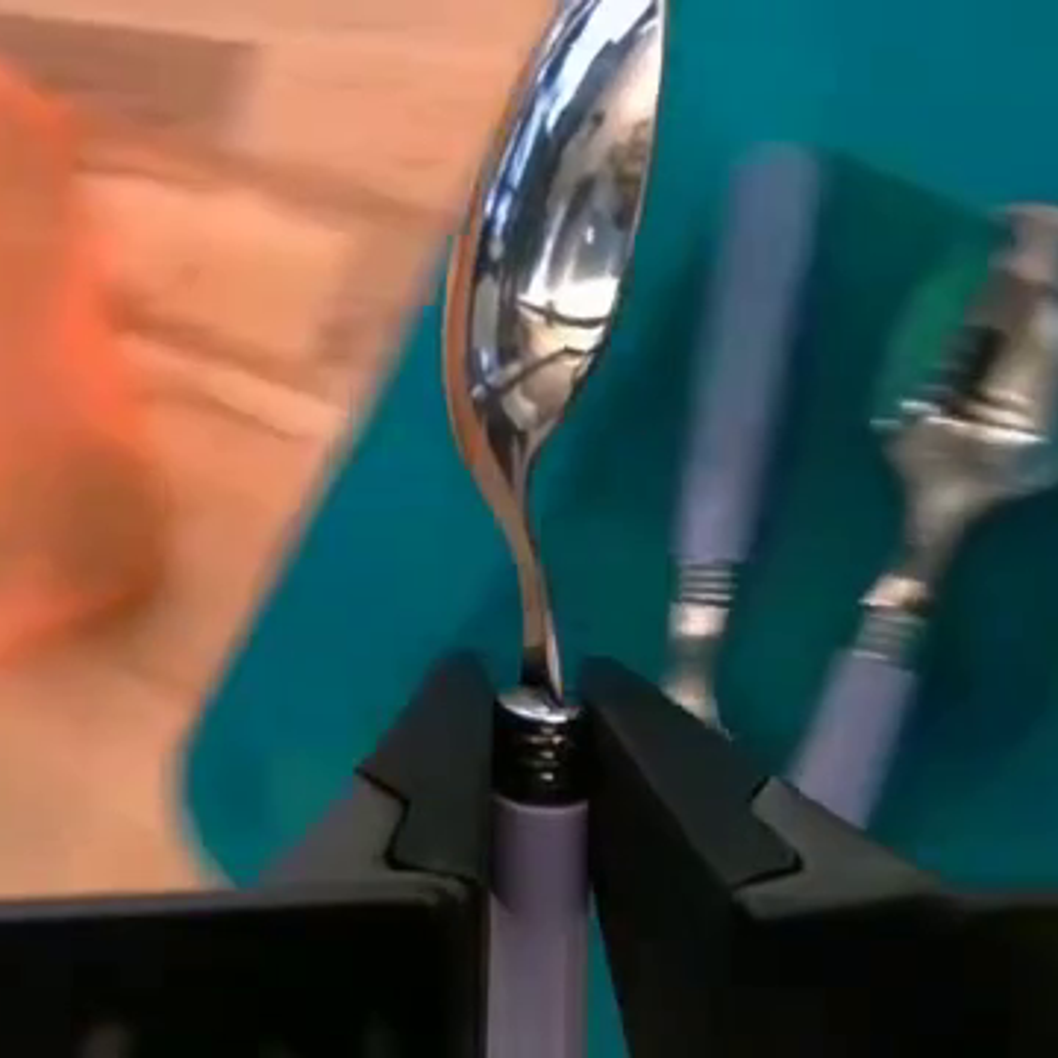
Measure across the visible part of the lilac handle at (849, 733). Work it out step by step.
True size ≈ 1.6 cm
Opposite edges: (815, 719), (894, 751)
Apparent size = √((894 − 815)² + (751 − 719)²) = 85 px
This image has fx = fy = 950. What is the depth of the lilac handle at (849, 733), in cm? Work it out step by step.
Distance = focal length × true size ÷ apparent size = 950 × 1.6 ÷ 85 = 17.9 cm
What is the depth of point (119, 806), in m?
0.287
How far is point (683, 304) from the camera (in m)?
0.206
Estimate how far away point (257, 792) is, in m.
0.261
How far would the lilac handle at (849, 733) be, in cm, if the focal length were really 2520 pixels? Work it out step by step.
Distance = focal length × true size ÷ apparent size = 2520 × 1.6 ÷ 85 = 47.4 cm
